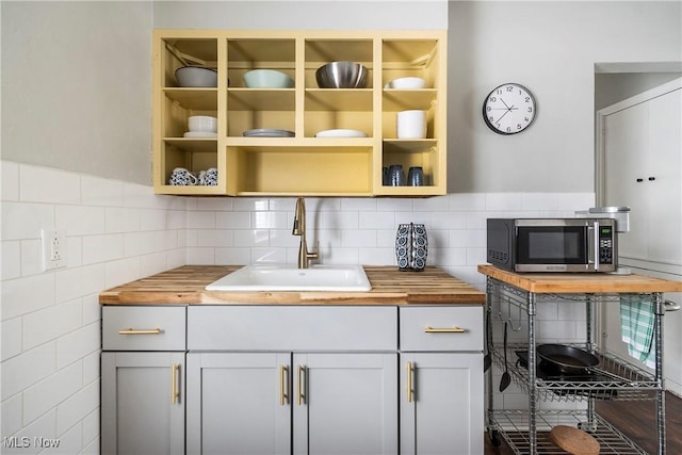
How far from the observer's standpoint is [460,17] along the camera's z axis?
7.03ft

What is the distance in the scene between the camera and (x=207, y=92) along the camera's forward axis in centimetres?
186

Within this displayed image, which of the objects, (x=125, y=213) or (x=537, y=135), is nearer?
(x=125, y=213)

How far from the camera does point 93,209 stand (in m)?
1.37

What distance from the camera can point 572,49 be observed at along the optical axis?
2143mm

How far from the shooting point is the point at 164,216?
1.95m

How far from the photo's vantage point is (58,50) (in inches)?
47.2

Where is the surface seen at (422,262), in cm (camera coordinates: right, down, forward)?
(43, 19, 200)

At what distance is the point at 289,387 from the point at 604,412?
6.85ft

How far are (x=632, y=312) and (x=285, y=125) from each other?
6.33 feet

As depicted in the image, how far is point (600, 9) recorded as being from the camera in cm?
214

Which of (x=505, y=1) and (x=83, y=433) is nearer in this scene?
(x=83, y=433)

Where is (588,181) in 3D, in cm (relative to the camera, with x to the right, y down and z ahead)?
(141, -26, 214)

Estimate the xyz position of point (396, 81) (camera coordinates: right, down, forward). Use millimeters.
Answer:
(278, -725, 1866)

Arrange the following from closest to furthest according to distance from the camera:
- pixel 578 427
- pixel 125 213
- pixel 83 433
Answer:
pixel 83 433
pixel 125 213
pixel 578 427

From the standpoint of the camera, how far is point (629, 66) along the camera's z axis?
7.16 ft

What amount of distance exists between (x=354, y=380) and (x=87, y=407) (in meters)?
0.97

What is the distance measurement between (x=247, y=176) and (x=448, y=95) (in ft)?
4.06

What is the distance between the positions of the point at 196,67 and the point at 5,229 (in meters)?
1.18

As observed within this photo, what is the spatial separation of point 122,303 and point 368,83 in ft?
5.07

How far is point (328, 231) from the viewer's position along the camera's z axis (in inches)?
85.1

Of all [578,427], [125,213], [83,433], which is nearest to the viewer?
[83,433]

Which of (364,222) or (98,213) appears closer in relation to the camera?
(98,213)
